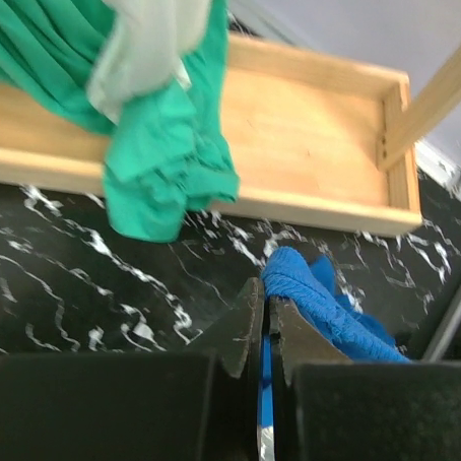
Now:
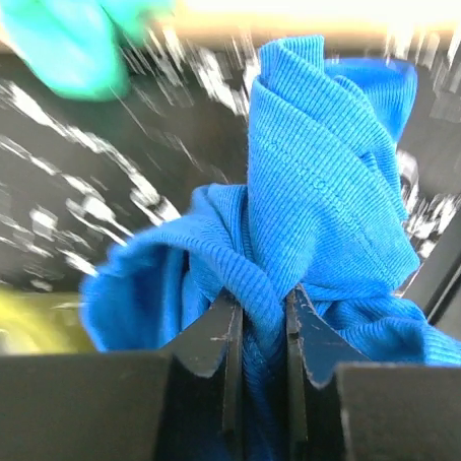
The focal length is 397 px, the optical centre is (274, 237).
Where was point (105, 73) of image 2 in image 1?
[165, 228]
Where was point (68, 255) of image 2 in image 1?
hidden
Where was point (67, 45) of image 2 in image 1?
[144, 203]
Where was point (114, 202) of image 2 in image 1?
[154, 323]
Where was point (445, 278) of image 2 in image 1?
hidden
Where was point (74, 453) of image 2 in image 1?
on the gripper
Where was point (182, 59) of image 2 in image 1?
[218, 220]
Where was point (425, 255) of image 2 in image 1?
hidden
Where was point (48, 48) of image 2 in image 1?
[127, 202]
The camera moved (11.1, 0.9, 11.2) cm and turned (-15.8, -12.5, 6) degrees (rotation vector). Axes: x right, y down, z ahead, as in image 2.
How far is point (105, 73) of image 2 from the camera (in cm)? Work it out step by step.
In image 1: (165, 228)
Lens distortion: small
Without the rotation = (165, 228) rotated by (15.8, 12.5, -6) degrees = (246, 124)
Shift in x = 246 - 105 = 141 px
Pixels from centre = 246 - 274 = -28 px
Depth = (focal length * move right - pixels from centre * move ahead) / shift = (397 * 11.1 - (-28) * 11.2) / 141 = (4406.7 - (-313.6)) / 141 = 4720.3 / 141 = 33.5 cm
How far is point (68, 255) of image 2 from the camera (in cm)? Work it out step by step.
In image 1: hidden, so can't triangulate
Depth by eye: about 34.1 cm
